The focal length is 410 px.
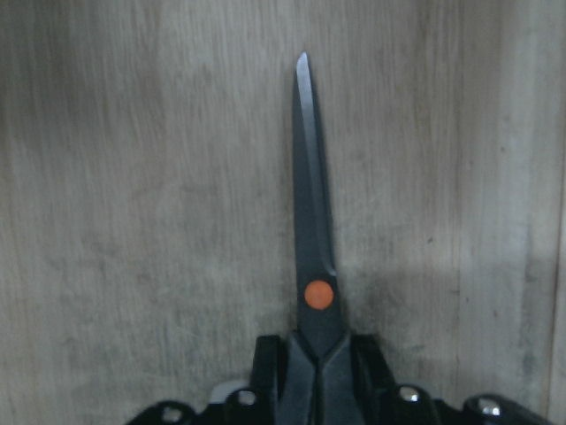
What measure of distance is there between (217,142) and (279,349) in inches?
3.03

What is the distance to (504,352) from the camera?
0.129 meters

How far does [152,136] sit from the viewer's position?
0.137 metres

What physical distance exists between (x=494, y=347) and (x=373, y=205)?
0.061 m

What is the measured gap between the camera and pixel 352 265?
0.491 ft

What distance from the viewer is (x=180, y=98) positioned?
0.443ft

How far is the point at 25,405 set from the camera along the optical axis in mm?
150

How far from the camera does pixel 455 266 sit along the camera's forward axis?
0.152 metres

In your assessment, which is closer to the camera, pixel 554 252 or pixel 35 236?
pixel 554 252

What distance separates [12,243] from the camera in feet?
0.460

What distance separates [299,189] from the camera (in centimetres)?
14.0

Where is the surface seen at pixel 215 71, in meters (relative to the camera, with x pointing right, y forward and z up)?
(-0.022, 0.134, 0.047)

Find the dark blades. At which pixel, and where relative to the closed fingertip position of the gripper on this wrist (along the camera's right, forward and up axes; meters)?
(310, 220), offset (-0.003, -0.021, 0.055)

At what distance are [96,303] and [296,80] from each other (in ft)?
0.341

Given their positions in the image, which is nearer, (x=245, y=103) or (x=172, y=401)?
(x=172, y=401)

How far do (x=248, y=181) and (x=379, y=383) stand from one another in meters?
0.076

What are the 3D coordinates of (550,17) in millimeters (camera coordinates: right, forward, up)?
(73, 112, 54)
